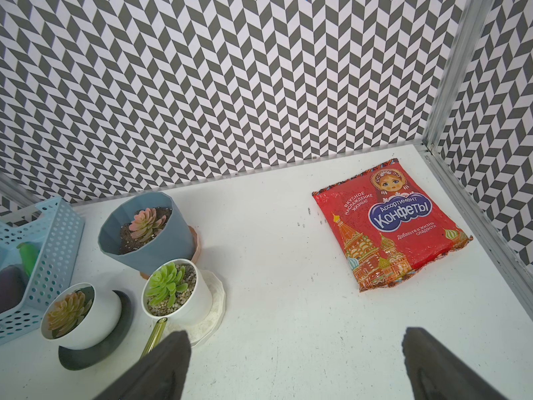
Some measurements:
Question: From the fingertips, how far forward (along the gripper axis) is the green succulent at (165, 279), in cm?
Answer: 20.5 centimeters.

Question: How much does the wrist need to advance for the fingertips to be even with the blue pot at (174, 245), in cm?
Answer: About 28.9 centimeters along the axis.

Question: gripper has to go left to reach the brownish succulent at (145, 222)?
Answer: Yes.

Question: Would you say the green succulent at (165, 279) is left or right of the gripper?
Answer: Hmm, left.

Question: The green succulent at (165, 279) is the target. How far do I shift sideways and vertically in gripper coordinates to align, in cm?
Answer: Shift 19.1 centimeters left and 16.3 centimeters down.

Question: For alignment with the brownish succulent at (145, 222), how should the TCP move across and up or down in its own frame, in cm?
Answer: It's 26.3 centimeters left and 12.1 centimeters down.

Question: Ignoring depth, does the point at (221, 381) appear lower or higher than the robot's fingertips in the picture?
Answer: The point at (221, 381) is lower in the picture.

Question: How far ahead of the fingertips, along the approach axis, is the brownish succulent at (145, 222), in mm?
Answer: Close to 298 millimeters.

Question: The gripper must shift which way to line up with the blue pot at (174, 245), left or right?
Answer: It's left for the blue pot at (174, 245).

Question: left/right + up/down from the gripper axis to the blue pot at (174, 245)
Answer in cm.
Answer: It's 21.3 centimeters left and 16.1 centimeters down in the gripper's frame.

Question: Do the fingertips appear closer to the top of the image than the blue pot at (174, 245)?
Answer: No.

